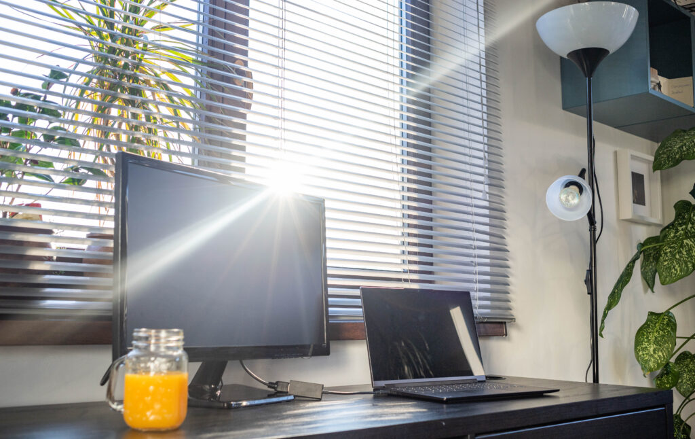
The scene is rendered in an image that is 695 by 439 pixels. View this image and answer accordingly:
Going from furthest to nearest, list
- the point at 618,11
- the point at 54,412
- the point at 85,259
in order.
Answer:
the point at 618,11
the point at 85,259
the point at 54,412

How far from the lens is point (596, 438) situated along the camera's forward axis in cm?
131

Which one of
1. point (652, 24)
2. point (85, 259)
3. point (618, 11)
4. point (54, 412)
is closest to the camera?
point (54, 412)

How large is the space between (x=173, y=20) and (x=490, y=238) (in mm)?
1283

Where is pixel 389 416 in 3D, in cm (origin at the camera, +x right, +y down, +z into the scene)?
(7, 34, 105)

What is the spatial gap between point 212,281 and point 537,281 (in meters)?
1.49

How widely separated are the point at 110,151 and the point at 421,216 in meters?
1.05

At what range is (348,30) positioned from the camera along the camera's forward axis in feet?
6.50

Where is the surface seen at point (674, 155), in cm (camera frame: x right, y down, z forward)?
(135, -26, 249)

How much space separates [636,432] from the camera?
4.60 ft

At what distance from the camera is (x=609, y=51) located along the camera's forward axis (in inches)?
84.3

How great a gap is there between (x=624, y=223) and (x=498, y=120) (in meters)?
0.94

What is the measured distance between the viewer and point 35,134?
1355 millimetres

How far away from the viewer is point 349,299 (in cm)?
175

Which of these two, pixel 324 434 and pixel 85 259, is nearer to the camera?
pixel 324 434

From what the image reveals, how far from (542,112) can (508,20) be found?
394 mm

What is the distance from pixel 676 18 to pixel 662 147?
71 cm

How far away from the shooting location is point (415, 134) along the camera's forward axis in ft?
6.75

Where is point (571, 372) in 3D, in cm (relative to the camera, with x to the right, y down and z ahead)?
(87, 60, 236)

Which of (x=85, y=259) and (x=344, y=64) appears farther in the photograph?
(x=344, y=64)

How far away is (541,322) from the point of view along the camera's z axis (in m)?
2.28

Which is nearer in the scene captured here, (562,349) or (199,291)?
(199,291)

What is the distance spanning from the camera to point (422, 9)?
2273mm
